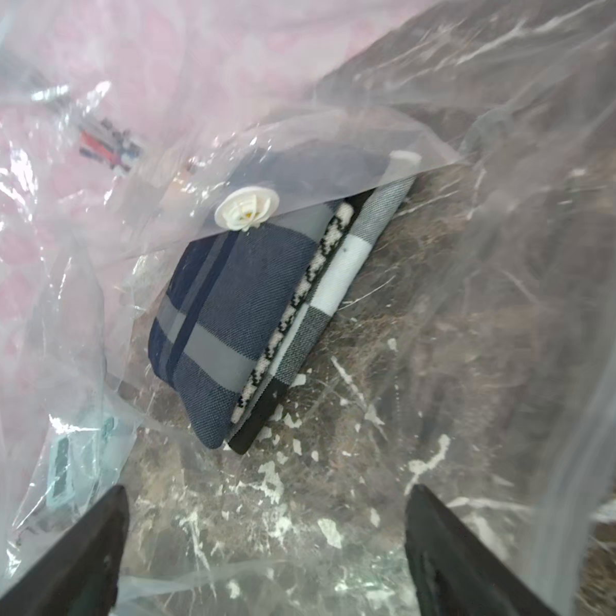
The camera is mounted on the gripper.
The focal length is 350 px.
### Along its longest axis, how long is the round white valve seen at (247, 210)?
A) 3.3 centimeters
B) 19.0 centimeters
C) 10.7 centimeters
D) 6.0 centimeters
D

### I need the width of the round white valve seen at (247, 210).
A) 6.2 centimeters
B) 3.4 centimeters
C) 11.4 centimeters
B

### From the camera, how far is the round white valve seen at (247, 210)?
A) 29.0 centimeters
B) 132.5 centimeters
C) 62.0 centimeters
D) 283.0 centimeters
A

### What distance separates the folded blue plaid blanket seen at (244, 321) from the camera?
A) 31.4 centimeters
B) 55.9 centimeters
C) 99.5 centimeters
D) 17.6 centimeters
A

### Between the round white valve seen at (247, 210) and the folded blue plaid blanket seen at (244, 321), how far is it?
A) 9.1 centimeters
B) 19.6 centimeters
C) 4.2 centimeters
A

